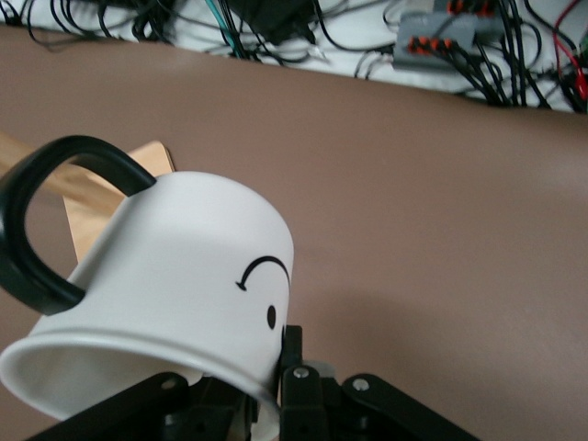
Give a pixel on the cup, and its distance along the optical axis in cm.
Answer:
(x=184, y=275), 11.8 cm
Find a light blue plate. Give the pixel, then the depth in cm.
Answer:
I don't see a light blue plate.
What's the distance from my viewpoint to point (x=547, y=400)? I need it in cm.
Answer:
Around 36.2 cm.
